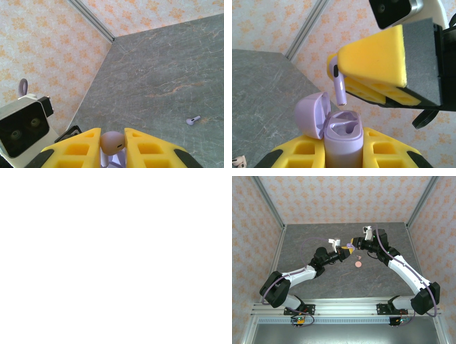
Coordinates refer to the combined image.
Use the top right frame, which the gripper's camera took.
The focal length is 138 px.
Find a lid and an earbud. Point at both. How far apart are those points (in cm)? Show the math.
Lid: at (311, 113), depth ~ 6.4 cm
Earbud: at (339, 82), depth ~ 8.1 cm
Difference across the image ~ 1.9 cm
Depth difference = 8.1 - 6.4 = 1.7 cm
Total distance = sqrt(difference across the image**2 + depth difference**2) = sqrt(1.9**2 + 1.7**2) = 2.5 cm
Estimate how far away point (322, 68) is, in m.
0.75
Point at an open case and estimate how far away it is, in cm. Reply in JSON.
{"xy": [343, 138], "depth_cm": 6.3}
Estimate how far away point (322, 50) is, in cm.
73.2
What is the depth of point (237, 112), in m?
0.34
